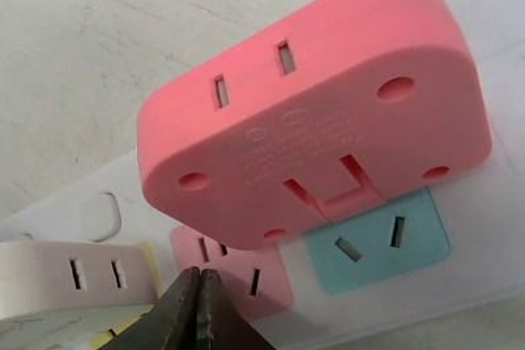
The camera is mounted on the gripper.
Question: If we moved the pink rectangular plug block @ (348,107) instead of the camera, which way sideways would it need to go to be horizontally centred in the photo?
Answer: left

Question: To get to the pink rectangular plug block @ (348,107) in this view, which way must the white plug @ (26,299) slide, left or right?
Answer: right

Question: Check this for me: is the pink rectangular plug block @ (348,107) narrower than 11 centimeters?
Answer: Yes.

Question: In the image, should the pink rectangular plug block @ (348,107) move up or down to reach the white plug?
Answer: down

